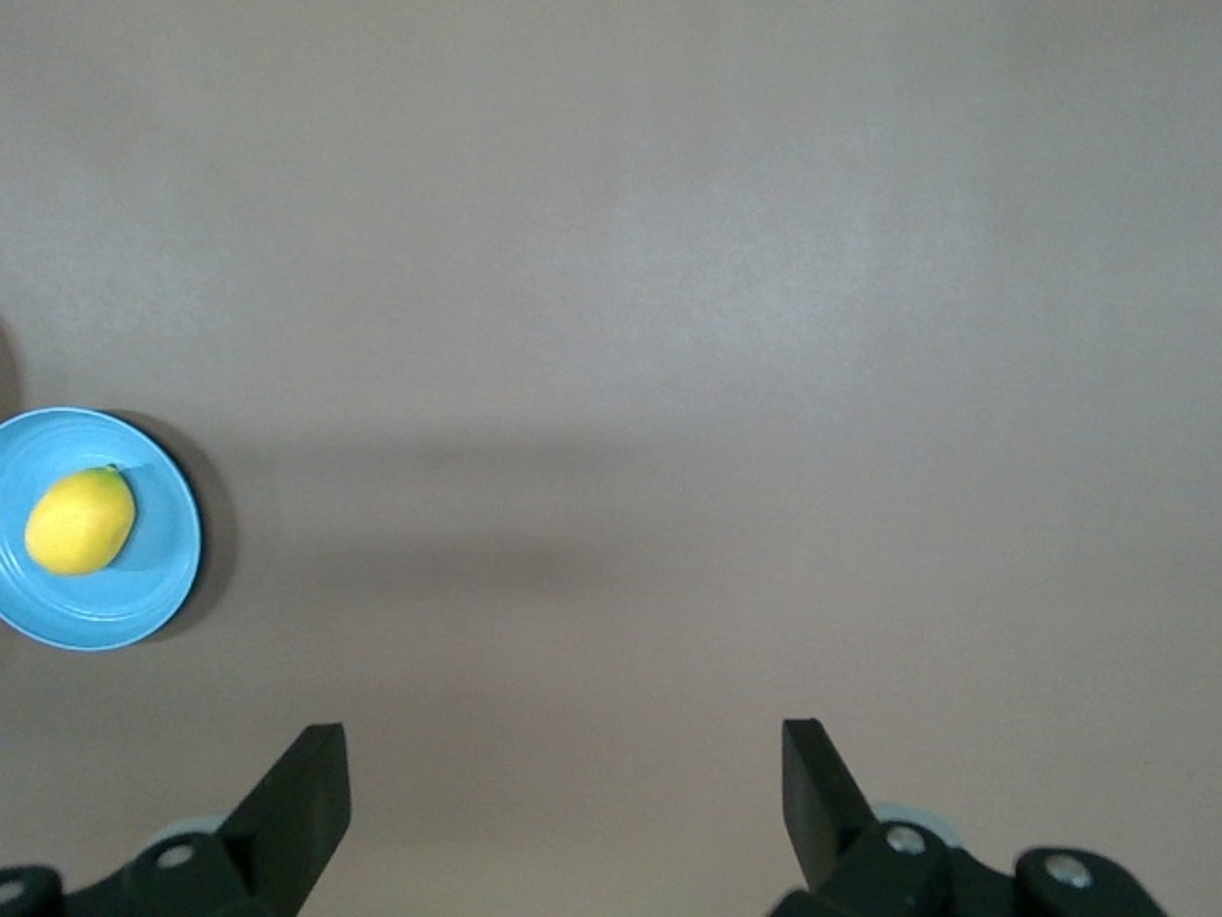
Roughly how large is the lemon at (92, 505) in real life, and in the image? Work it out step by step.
True size ≈ 8.6 cm
Edges: (50, 569), (117, 469)
Size in the image = sqrt((117 - 50)^2 + (569 - 469)^2) = 120 px
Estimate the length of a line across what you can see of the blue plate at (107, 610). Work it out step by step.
True size ≈ 19.3 cm
Edges: (101, 413), (101, 648)
Size in the image = 648 - 413 = 235 px
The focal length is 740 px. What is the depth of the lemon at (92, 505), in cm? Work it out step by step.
Depth = focal length * true size / size in the image = 740 * 8.6 / 120 = 53.0 cm
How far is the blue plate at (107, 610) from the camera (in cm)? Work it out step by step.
Depth = focal length * true size / size in the image = 740 * 19.3 / 235 = 60.8 cm
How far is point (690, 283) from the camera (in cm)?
56.7
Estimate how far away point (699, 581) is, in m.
0.599
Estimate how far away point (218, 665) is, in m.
0.621
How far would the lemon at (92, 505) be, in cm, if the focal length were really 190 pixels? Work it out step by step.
Depth = focal length * true size / size in the image = 190 * 8.6 / 120 = 13.6 cm
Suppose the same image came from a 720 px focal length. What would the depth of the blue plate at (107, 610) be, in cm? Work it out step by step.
Depth = focal length * true size / size in the image = 720 * 19.3 / 235 = 59.1 cm
